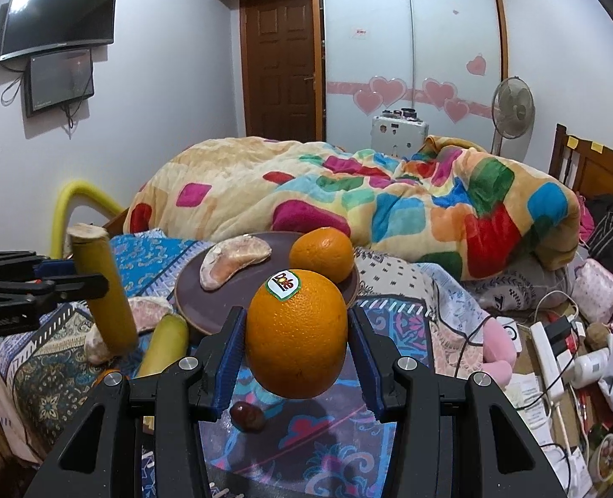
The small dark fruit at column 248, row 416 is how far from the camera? Its depth is about 14.8 cm.
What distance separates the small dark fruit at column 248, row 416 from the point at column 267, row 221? Close to 40.0 cm.
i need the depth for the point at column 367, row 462 Maybe 12.5 cm.
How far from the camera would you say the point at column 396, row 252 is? The point at column 396, row 252 sits about 48.8 cm away.
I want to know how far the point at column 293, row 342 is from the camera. It's about 9.3 cm away.
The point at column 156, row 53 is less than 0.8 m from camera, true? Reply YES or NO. NO
